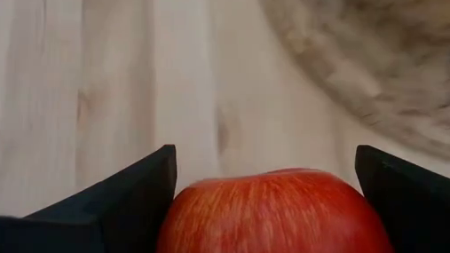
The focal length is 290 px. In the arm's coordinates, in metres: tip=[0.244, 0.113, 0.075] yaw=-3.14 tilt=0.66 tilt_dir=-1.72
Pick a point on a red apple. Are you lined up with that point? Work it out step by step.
Red apple: at (272, 216)
Spot straight below the gripper: (243, 173)
Offset right in the picture ≈ -0.007 m, after correcting for the viewing angle (in raw pixels, the point is right of the landing spot)
Offset up in the picture ≈ -0.019 m
Picture right, in the arm's axes = (cos(yaw), sin(yaw)) = (cos(-3.14), sin(-3.14)) = (-1.000, -0.002)
Picture up, in the arm's axes = (-sin(yaw), cos(yaw)) = (0.002, -1.000)
Move = offset right * picture right + offset up * picture up = -0.007 * (-1.000, -0.002) + (-0.019) * (0.002, -1.000) = (0.007, 0.019) m
Target = tip + move = (0.244, 0.113) + (0.007, 0.019) = (0.251, 0.132) m
Distance to move = sqrt(0.007^2 + 0.019^2) = 0.02025 m
Lined up (within 0.02 m)? 0.02025 >= 0.02, so no
